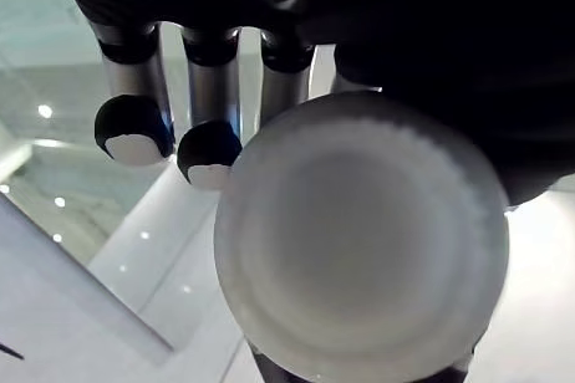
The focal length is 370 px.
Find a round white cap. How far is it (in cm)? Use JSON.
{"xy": [359, 234], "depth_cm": 7.5}
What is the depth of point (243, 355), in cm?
84.3
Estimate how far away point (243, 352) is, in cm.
84.1
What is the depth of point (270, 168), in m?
0.08
